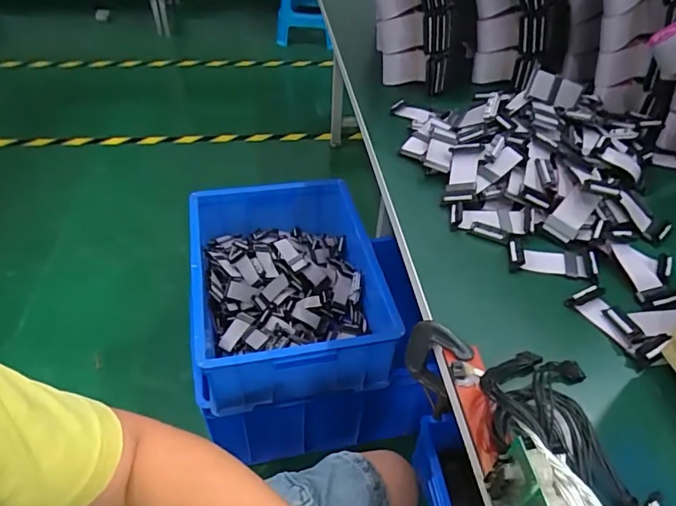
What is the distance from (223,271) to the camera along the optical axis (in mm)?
1014

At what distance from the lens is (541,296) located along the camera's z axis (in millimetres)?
507

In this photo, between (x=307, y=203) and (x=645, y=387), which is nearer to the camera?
(x=645, y=387)

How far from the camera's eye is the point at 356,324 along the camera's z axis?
3.349ft

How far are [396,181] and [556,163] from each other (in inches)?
7.71

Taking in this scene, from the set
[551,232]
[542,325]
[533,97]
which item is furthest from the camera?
[533,97]

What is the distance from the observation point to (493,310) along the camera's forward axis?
52.7 centimetres

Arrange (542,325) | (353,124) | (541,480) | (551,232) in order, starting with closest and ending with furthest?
(541,480) < (542,325) < (551,232) < (353,124)

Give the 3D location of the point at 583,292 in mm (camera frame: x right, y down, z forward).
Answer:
(247, 40, 494)

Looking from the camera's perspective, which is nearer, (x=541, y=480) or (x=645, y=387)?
(x=541, y=480)

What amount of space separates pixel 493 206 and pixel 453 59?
13.79 inches

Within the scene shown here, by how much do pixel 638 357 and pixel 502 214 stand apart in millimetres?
214

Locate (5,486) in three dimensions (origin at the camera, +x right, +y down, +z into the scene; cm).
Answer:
(-19.8, 13.9, 27.9)

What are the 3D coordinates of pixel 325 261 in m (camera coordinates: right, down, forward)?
(-0.029, 0.021, 1.106)

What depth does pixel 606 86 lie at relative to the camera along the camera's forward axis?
757 millimetres

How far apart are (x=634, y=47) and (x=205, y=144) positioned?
1.917m

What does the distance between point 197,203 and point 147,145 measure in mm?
1435

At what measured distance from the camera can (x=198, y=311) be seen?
33.74 inches

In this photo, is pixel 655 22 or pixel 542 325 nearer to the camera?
pixel 542 325

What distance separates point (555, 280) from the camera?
1.694 ft

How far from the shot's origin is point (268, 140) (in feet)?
7.610

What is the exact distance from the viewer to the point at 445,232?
0.585 meters

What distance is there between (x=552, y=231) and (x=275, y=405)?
2.012 feet
